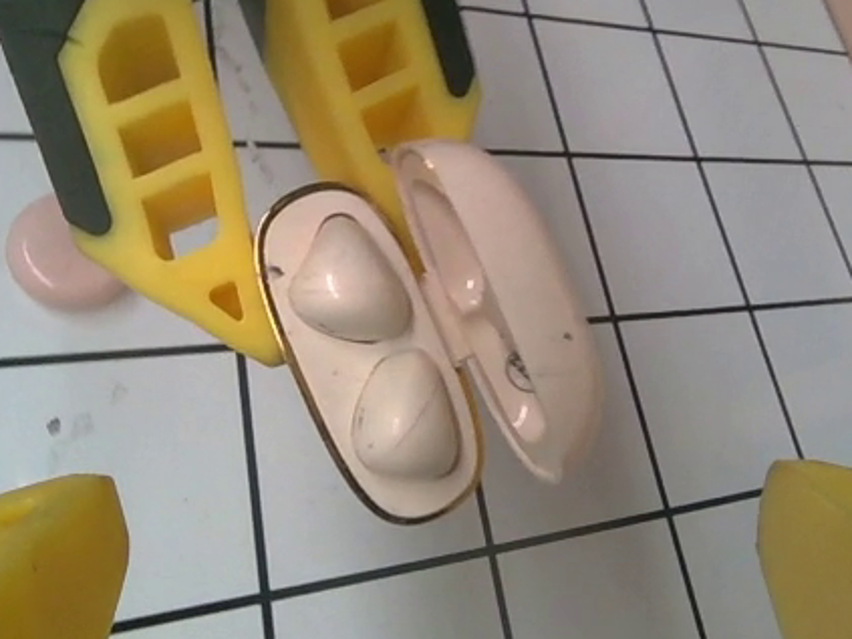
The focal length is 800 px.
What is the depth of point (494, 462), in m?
0.365
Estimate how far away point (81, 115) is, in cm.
11.0
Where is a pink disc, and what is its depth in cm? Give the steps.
Location: (61, 257)
Opposite edges: (16, 216), (90, 309)
Span in the image = sqrt((90 - 16)^2 + (309 - 216)^2) = 119 px
Real span ≈ 5.0 cm
Distance from the camera = focal length * real span / span in the image = 800 * 5.0 / 119 = 33.6 cm
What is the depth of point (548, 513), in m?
0.365
